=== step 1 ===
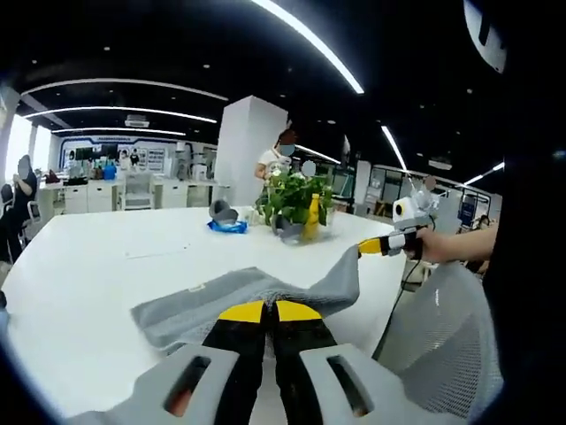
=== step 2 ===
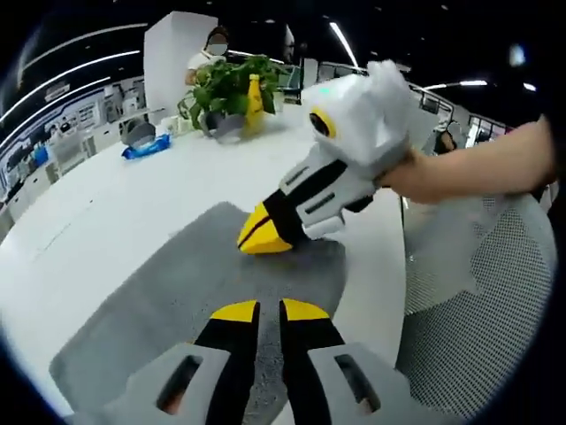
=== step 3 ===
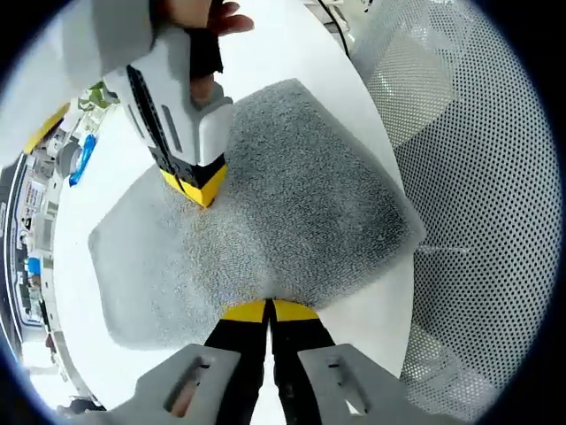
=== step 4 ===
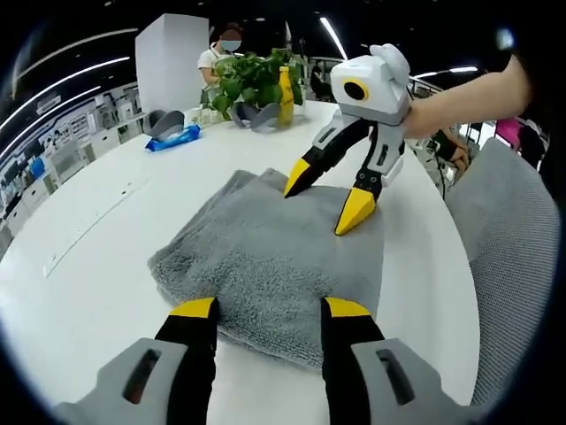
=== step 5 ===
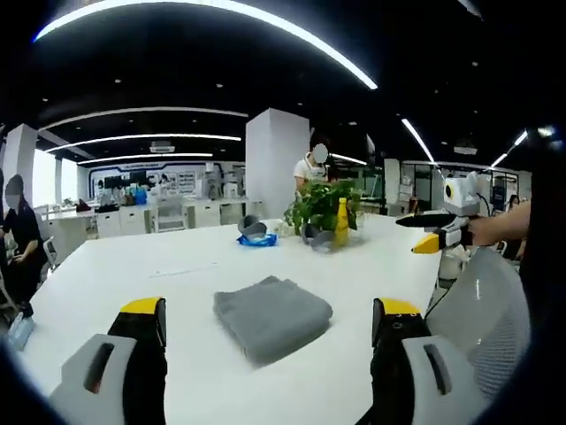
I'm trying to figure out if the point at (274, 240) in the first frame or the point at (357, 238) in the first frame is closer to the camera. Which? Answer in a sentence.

In the depth comparison of the point at (274, 240) in the first frame and the point at (357, 238) in the first frame, the closer one is the point at (274, 240) in the first frame.

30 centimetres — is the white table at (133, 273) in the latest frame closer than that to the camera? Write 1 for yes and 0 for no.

0

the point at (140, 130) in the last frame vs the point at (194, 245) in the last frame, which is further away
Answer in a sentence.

When the point at (140, 130) in the last frame and the point at (194, 245) in the last frame are compared by camera distance, the farther is the point at (140, 130) in the last frame.

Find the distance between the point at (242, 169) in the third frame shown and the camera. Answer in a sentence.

The point at (242, 169) in the third frame shown is at a depth of 14.7 centimetres.

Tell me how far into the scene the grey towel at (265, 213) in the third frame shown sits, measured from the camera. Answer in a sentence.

Measured from the camera, the grey towel at (265, 213) in the third frame shown is 13.5 centimetres away.

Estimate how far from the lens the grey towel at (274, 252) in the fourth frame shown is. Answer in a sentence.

The scene depth at the grey towel at (274, 252) in the fourth frame shown is 14.5 centimetres.

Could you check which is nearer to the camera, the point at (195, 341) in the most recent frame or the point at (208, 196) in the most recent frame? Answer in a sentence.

Comparing the point at (195, 341) in the most recent frame and the point at (208, 196) in the most recent frame, the smaller distance from the camera belongs to the point at (195, 341) in the most recent frame.

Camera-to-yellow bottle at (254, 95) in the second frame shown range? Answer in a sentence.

In camera coordinates, the yellow bottle at (254, 95) in the second frame shown has a depth of 50.3 centimetres.

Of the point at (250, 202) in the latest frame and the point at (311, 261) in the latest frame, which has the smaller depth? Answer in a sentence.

Of the point at (250, 202) in the latest frame and the point at (311, 261) in the latest frame, the one in front from the camera's view is the point at (311, 261) in the latest frame.

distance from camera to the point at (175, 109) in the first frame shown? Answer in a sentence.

The distance between the lens and the point at (175, 109) in the first frame shown is 384.7 centimetres.

